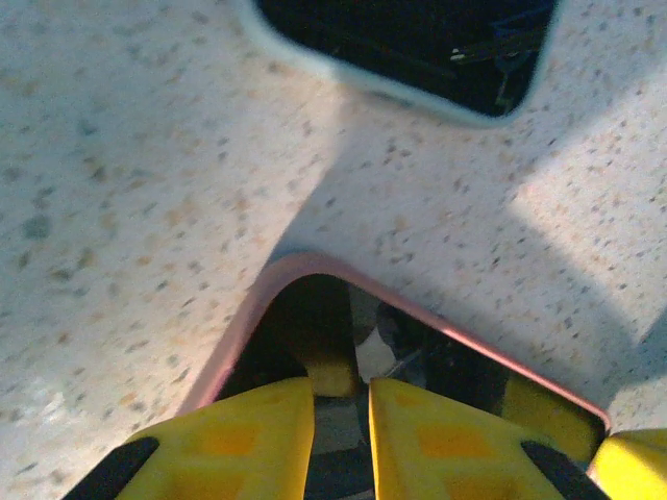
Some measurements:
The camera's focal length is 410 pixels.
### Scanning the image column by column from left to right, which do you reach first, the dark light-rimmed phone at x=418, y=42 or the pink-rimmed phone at x=272, y=297?
1. the pink-rimmed phone
2. the dark light-rimmed phone
1

### To slide the pink-rimmed phone at x=272, y=297 horizontally in the image until it touches the dark light-rimmed phone at x=418, y=42, which way does the pink-rimmed phone at x=272, y=297 move, right or left?
1. left
2. right
2

